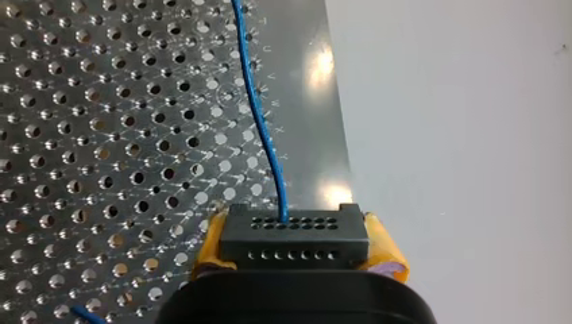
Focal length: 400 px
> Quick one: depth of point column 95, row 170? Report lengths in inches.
Roughly 10.8 in from the viewpoint.
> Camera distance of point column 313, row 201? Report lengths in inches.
Around 11.8 in.
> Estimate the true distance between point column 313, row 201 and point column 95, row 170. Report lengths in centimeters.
The distance is about 15.2 cm.
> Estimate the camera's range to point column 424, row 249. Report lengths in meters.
The camera is 0.324 m from point column 424, row 249.
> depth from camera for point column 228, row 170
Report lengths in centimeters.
Somewhere near 28.9 cm.
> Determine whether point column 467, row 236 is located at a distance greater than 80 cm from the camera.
no
